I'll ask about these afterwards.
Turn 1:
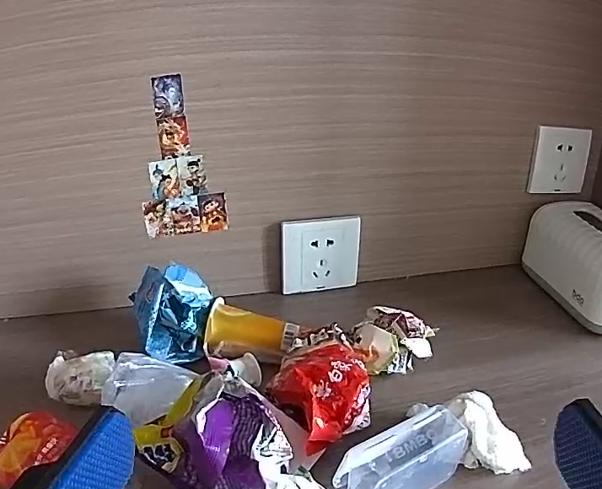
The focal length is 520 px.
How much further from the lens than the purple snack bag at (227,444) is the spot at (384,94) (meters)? 0.221
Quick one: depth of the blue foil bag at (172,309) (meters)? 0.444
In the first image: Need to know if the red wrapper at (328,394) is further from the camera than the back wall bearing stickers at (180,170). No.
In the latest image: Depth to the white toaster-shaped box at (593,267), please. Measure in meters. 0.473
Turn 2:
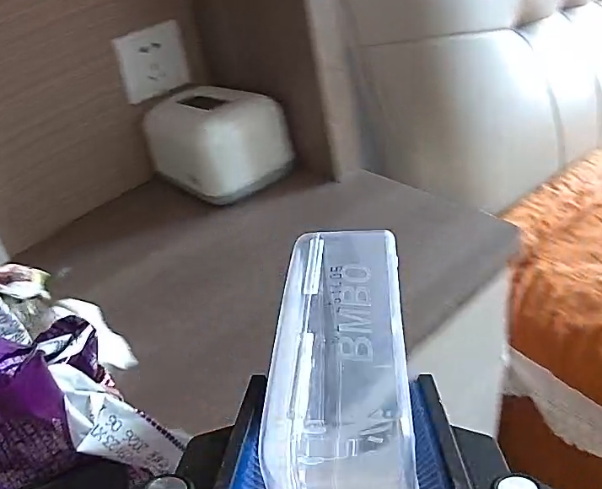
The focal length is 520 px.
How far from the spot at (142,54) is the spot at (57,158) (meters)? 0.156
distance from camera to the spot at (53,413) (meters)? 0.114
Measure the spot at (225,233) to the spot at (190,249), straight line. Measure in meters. 0.037
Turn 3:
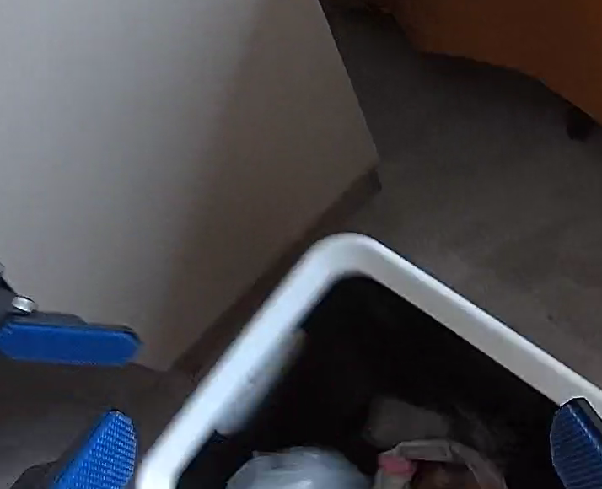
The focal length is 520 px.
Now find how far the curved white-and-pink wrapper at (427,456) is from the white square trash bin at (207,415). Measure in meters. 0.210
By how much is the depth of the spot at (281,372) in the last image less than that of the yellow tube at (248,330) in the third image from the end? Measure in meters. 0.141
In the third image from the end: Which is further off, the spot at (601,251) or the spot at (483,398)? spot at (601,251)
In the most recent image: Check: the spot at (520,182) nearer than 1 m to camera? Yes.
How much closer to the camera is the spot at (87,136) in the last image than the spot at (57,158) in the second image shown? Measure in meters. 0.250
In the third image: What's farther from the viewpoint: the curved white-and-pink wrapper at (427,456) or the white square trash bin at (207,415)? curved white-and-pink wrapper
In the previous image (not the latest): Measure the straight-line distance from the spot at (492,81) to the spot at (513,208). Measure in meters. 0.202
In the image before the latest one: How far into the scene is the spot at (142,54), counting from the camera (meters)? 0.570
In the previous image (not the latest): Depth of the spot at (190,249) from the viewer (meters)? 0.480
